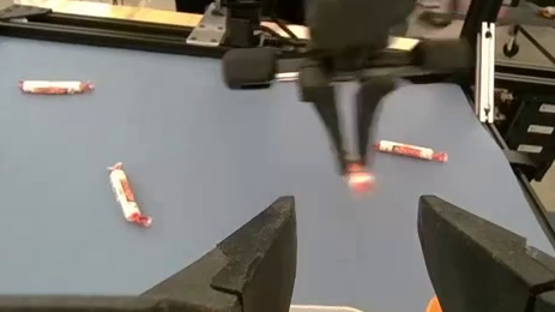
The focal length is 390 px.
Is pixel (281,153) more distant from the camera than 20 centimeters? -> yes
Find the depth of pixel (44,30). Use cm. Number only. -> 62.8
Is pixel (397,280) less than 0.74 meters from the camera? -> yes
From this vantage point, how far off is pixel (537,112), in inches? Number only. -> 24.3
